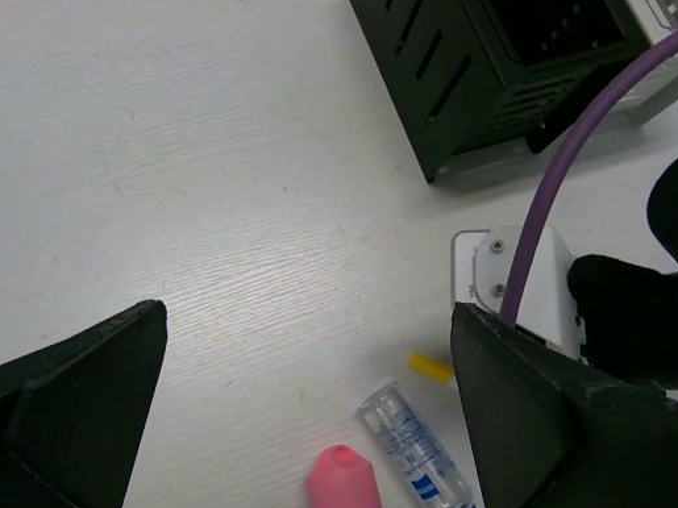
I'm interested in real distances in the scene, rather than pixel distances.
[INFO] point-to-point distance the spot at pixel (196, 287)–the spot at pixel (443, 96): 21.3 cm
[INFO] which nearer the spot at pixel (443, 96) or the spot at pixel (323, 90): the spot at pixel (443, 96)
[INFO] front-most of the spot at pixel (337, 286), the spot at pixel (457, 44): the spot at pixel (457, 44)
